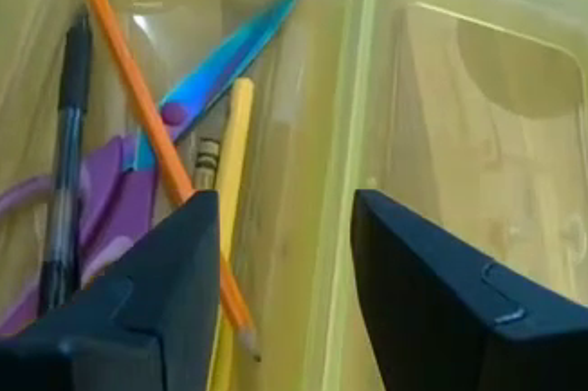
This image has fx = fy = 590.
- are the fingers sitting to the right of the orange pencil at (157, 137)? Return a boolean.
= True
- Which lateral direction should the end effector move to get clear of the black pen at (71, 154)?
= right
- Which way along the left-right axis of the frame is the hand from the yellow pencil at (224, 175)?
= right
- Picture the gripper moving 30cm forward the way it points: would its fingertips end up past the orange pencil at (157, 137)? Return a boolean.
= True
